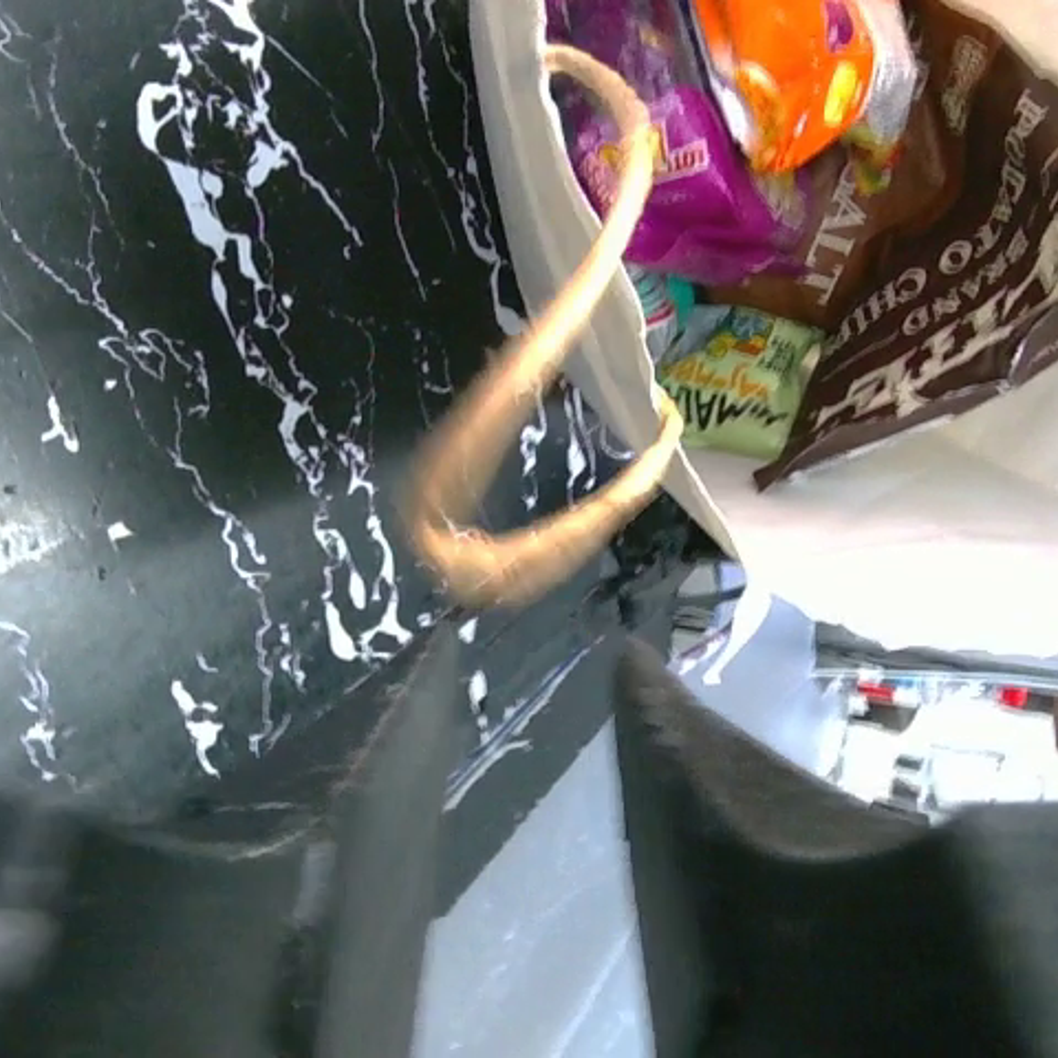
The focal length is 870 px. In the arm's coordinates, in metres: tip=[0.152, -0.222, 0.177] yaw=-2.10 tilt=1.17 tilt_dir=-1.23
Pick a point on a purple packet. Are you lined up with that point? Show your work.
Purple packet: at (710, 188)
Going straight down, the gripper lands at: (49, 572)
Offset right in the picture ≈ 0.203 m
Offset up in the picture ≈ 0.137 m
Picture right, in the arm's axes = (cos(yaw), sin(yaw)) = (cos(-2.10), sin(-2.10)) = (-0.505, -0.863)
Picture up, in the arm's axes = (-sin(yaw), cos(yaw)) = (0.863, -0.505)
Move = offset right * picture right + offset up * picture up = 0.203 * (-0.505, -0.863) + 0.137 * (0.863, -0.505) = (0.016, -0.244) m
Goal = tip + move = (0.152, -0.222) + (0.016, -0.244) = (0.168, -0.466) m
Length of the move = sqrt(0.016^2 + (-0.244)^2) = 0.245 m
Lined up (within 0.02 m)? 0.245 >= 0.02, so no
